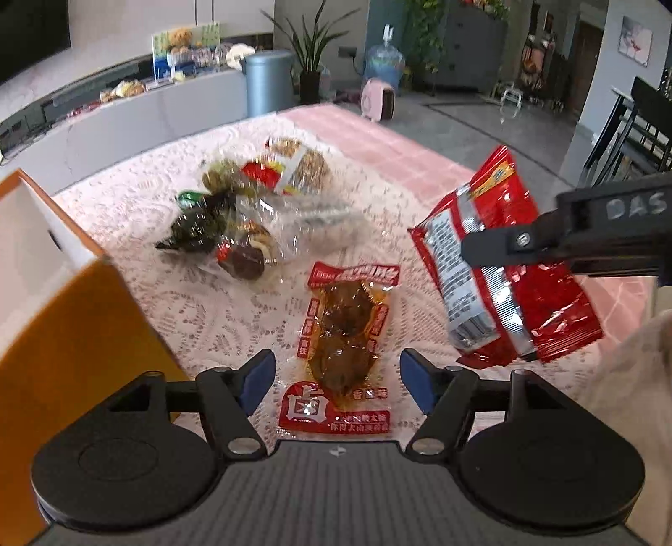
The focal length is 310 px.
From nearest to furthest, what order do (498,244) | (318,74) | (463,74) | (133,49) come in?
(498,244) < (133,49) < (318,74) < (463,74)

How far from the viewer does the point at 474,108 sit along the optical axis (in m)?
2.19

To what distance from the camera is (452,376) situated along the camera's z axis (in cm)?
9.6

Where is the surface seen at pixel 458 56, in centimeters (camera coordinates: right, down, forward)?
(106.1, -195.5, 207.8)

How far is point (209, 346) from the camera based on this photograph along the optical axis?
0.19 meters

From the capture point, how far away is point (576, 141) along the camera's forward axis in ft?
7.26

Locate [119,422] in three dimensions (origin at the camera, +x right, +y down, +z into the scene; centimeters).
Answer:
(-5.4, 3.5, 5.8)

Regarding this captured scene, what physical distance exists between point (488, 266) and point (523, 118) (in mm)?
3212

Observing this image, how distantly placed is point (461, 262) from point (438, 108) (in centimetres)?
232.9

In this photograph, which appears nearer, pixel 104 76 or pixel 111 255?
pixel 111 255

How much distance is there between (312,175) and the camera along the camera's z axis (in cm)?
28.8

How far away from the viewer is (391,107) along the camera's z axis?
1524mm

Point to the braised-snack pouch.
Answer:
(342, 349)

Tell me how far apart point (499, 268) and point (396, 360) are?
9.4 cm

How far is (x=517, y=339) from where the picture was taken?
0.14 meters

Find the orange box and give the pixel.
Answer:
(62, 302)

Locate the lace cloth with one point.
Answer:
[189, 319]

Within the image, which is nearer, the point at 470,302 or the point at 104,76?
the point at 470,302

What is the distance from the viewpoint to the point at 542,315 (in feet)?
0.42

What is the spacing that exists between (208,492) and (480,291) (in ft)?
0.48
